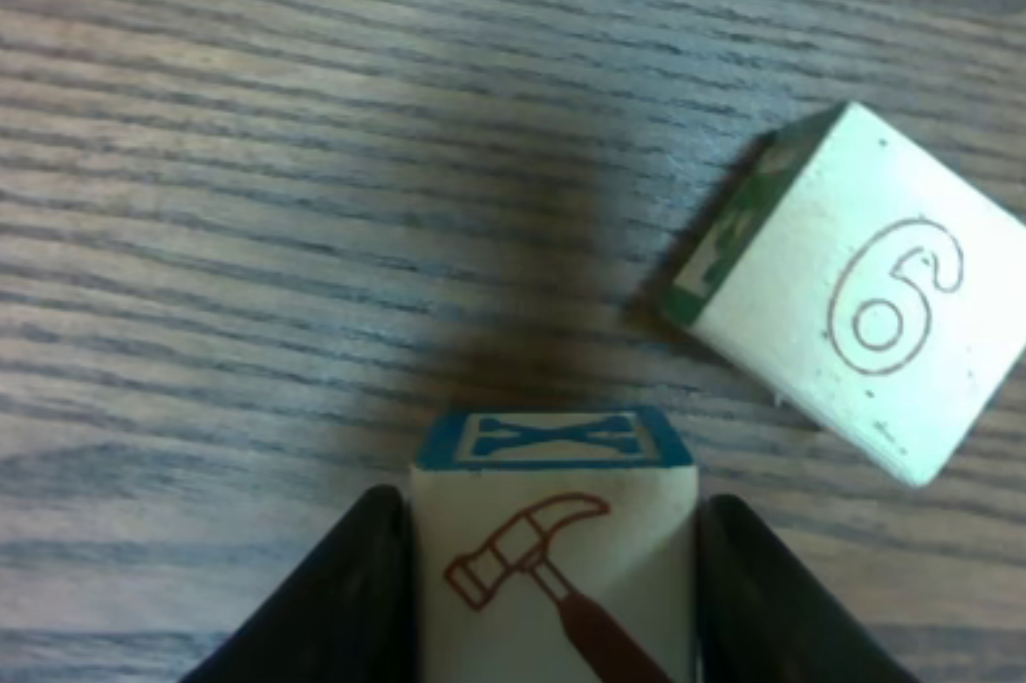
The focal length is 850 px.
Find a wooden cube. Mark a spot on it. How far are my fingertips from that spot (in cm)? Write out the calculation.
Where the fingertips would meet: pixel (574, 536), depth ≈ 9.5 cm
Wooden cube: pixel (558, 493), depth ≈ 8.2 cm
Forward = object depth − fingertip depth = 8.2 − 9.5 = -1.3 cm
Right of the fingertips ≈ -0.1 cm
Down from the fingertips ≈ -0.9 cm
Distance = √(forward² + right² + down²) = √((-1.3)² + (-0.1)² + (-0.9)²) = 1.6 cm
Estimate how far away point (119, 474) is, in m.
0.11
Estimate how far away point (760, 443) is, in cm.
11.7
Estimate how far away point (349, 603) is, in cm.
6.7
